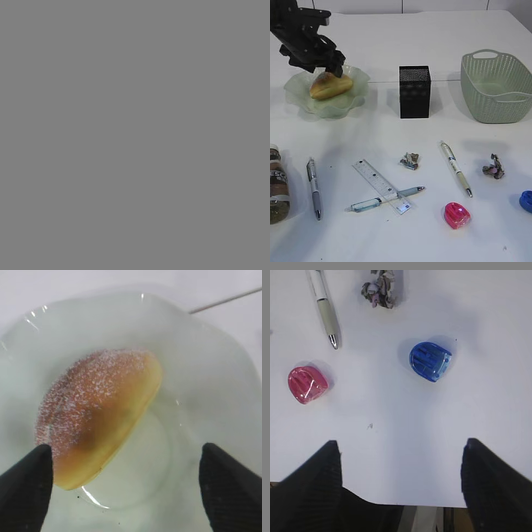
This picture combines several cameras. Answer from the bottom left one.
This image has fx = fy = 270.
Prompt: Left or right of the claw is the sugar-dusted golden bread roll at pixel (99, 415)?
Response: Left.

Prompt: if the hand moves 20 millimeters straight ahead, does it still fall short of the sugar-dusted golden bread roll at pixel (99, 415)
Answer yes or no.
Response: Yes.

